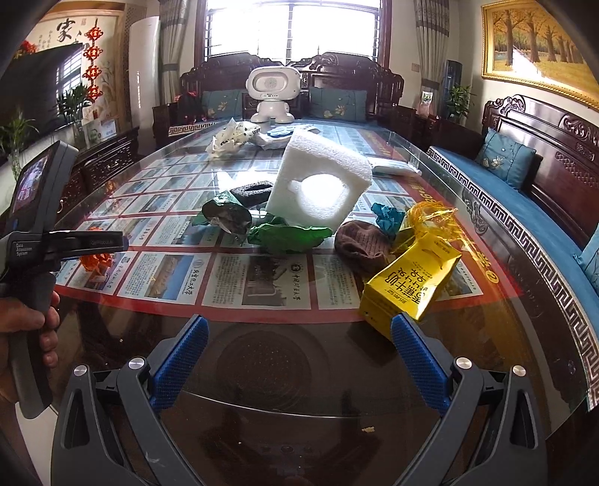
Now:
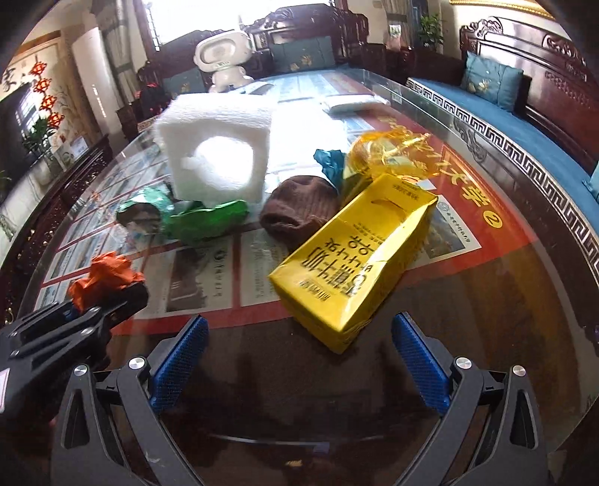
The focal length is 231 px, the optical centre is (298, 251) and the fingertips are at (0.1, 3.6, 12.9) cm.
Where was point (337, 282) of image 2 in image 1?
[408, 294]
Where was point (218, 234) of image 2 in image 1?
[301, 250]
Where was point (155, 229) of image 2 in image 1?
[238, 231]
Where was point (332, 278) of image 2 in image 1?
[405, 291]
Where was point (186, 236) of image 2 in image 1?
[274, 244]
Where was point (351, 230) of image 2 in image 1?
[411, 265]
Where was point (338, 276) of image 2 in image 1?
[408, 291]
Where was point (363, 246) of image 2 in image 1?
[419, 277]
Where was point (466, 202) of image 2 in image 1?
[474, 262]
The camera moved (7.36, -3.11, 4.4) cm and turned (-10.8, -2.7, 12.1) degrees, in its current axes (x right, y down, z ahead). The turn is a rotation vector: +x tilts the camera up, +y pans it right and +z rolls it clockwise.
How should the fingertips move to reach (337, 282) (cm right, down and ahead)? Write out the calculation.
Same point in image 1: (408, 294)
Lens distortion: too large to triangulate
Depth ≈ 11.2 cm
Right of the camera = (x - centre x) × depth / focal length = (337 - 298) × 11.2 / 231 = 1.9 cm
Down from the camera = (y - centre y) × depth / focal length = (282 - 251) × 11.2 / 231 = 1.5 cm
Offset = (right, down, depth) - fingertips = (1.9, 1.5, 11.2) - (0.1, 3.6, 12.9) = (1.8, -2.1, -1.7) cm
Between the fingers? no
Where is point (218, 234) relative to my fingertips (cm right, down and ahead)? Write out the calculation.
Same point in image 1: (301, 250)
Lens distortion: small
Corrected for the turn = (301, 250) rotated by (10.8, 2.7, -12.1) degrees = (307, 204)
Disparity in x = 307 - 218 = 89 px
Pixels from centre = 307 - 298 = 9 px
Depth = (focal length × move right - pixels from centre × move ahead) / disparity = (231 × 7.36 - 9 × 4.4) / 89 = (1700.16 - 39.6) / 89 = 1660.56 / 89 = 18.7 cm
Right of the camera ≈ -6.8 cm
Down from the camera ≈ -1.5 cm
Offset = (right, down, depth) - fingertips = (-6.8, -1.5, 18.7) - (0.1, 3.6, 12.9) = (-6.9, -5.1, 5.8) cm
Between the fingers? no
